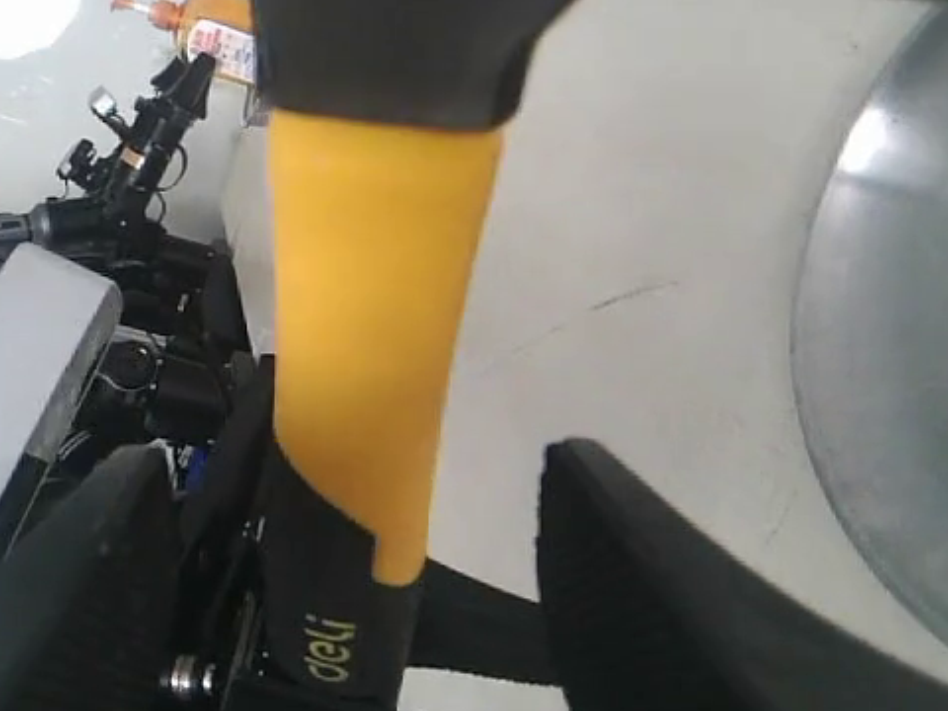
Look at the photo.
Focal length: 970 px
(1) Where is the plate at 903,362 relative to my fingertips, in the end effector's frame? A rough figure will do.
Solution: Right: 6 inches / down: 2 inches / forward: 5 inches
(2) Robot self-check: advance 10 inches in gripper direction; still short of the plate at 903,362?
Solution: Nope
